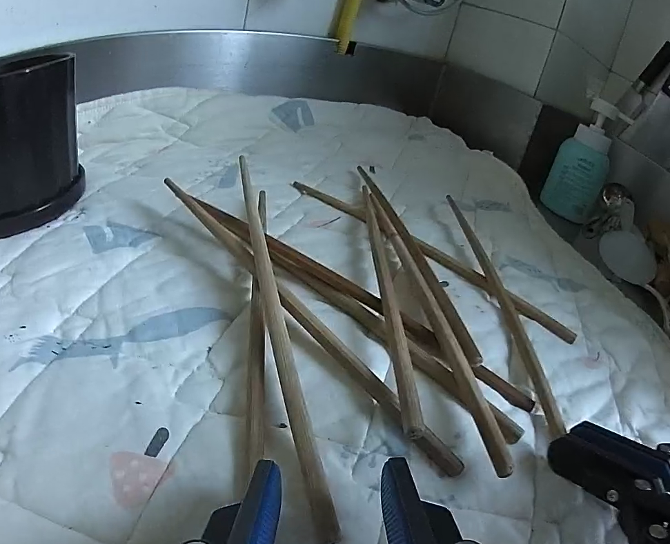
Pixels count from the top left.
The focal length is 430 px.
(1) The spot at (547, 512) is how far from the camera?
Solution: about 13.8 centimeters
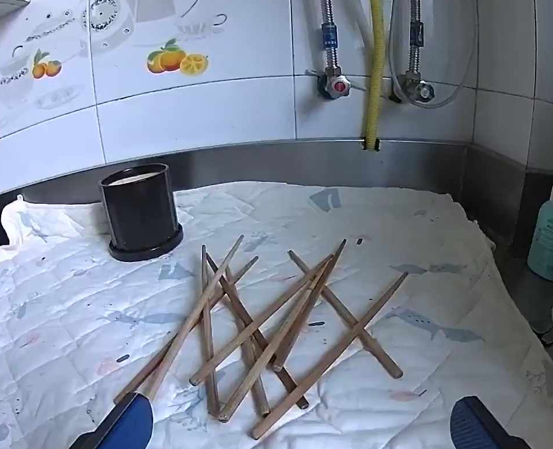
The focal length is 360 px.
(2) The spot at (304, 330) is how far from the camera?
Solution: about 30.1 centimeters
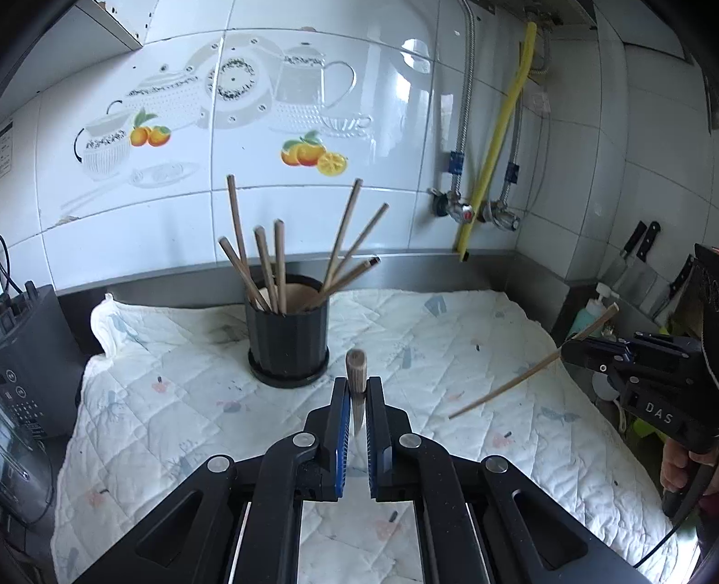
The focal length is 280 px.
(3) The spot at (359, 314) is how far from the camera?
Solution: about 46.9 centimeters
